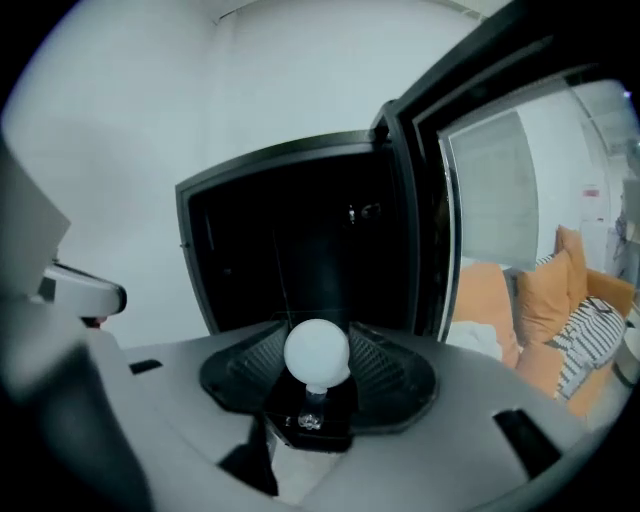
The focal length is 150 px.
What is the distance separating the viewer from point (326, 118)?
0.452m

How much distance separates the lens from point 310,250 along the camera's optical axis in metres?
0.483

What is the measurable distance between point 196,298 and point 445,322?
0.388m

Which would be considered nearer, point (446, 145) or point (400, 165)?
point (446, 145)

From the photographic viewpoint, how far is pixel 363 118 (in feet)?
1.424

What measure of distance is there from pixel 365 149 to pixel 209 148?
0.685 m

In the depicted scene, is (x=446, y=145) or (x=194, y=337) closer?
(x=446, y=145)

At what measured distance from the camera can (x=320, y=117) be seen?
0.454 metres

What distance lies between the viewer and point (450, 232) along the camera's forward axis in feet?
0.368

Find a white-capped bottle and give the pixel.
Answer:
(316, 348)

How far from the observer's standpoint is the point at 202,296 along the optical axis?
9.11 inches

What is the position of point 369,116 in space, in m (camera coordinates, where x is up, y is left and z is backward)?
(0.491, -0.178, -0.429)

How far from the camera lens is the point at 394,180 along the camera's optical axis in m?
0.165

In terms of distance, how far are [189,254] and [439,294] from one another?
367mm

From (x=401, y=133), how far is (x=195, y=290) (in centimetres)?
38.1

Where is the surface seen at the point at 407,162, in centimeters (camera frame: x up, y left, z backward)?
(8.3, -8.2, -11.9)

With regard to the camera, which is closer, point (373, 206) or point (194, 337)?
point (373, 206)

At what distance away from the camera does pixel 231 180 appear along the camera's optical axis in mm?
190
